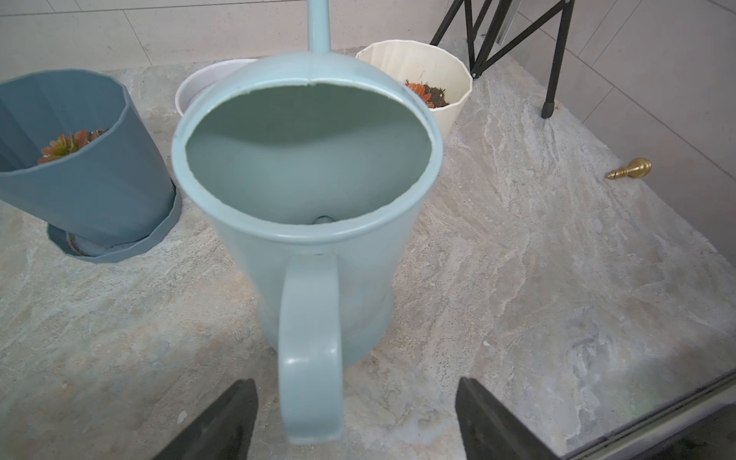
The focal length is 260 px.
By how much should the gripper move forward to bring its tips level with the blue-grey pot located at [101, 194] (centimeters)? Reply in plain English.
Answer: About 15.8 cm along the axis.
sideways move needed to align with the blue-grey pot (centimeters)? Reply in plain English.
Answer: Something like 22.7 cm to the left.
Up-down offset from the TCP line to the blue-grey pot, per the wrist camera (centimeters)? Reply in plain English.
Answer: 2.1 cm up in the tool frame.
